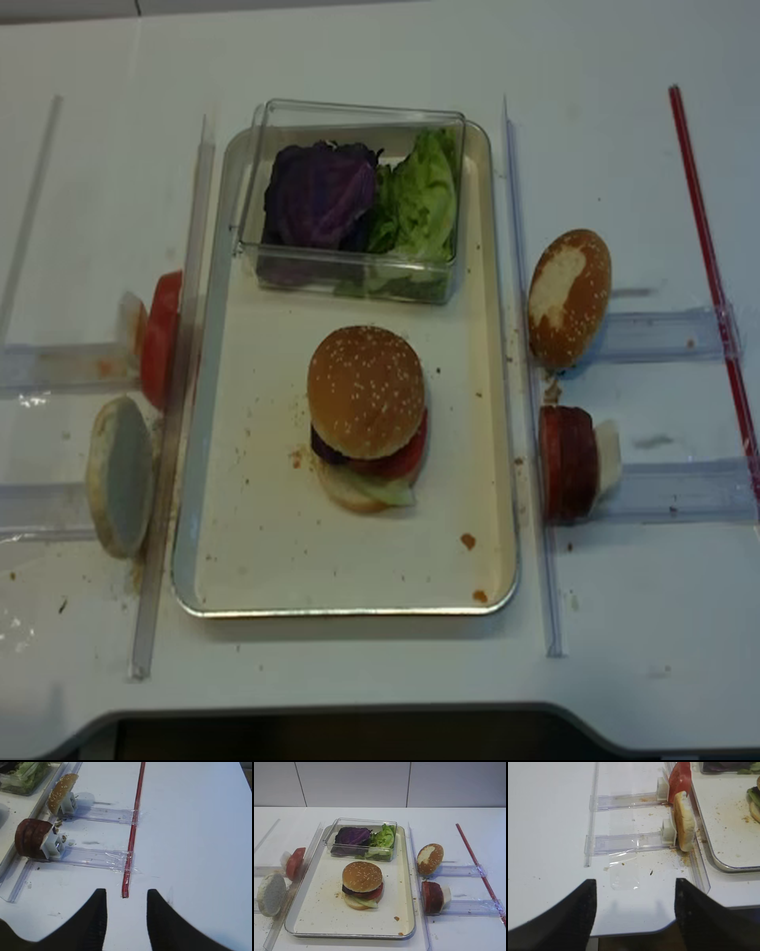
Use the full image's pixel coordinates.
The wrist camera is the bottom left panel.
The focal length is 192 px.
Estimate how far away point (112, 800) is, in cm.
42.7
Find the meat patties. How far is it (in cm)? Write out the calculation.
Position in the image: (29, 836)
Endpoints: (27, 856), (36, 819)
Apparent span = √((36 - 27)² + (856 - 819)²) = 38 px
True span ≈ 6.1 cm
Depth = focal length · true span / apparent span = 192 · 6.1 / 38 = 30.8 cm
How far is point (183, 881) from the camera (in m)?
0.315
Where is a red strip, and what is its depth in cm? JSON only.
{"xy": [131, 836], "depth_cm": 36.8}
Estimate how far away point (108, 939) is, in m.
0.263
